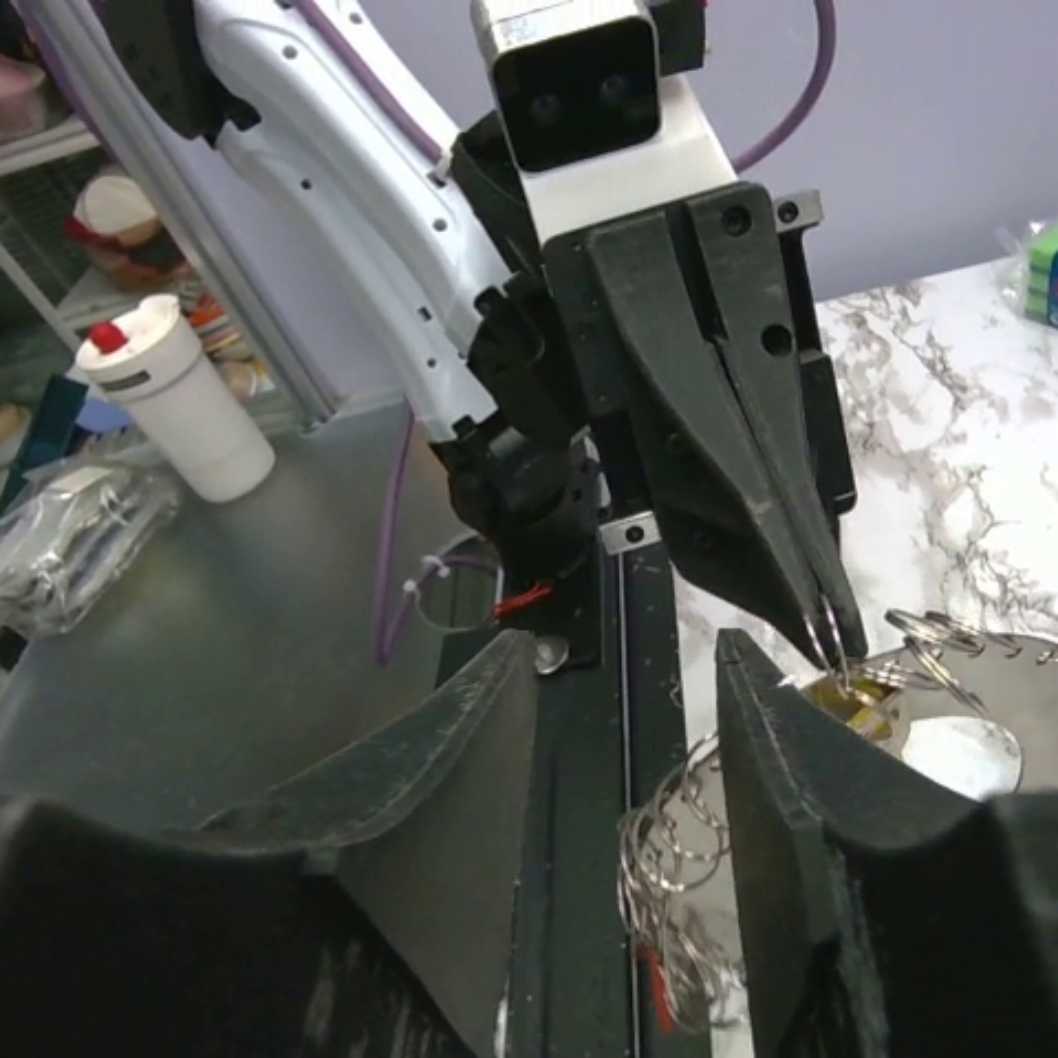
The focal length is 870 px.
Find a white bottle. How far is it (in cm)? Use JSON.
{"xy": [146, 362], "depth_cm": 67.2}
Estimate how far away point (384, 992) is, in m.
0.066
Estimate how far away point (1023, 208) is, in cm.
75.8
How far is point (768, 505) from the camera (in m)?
0.202
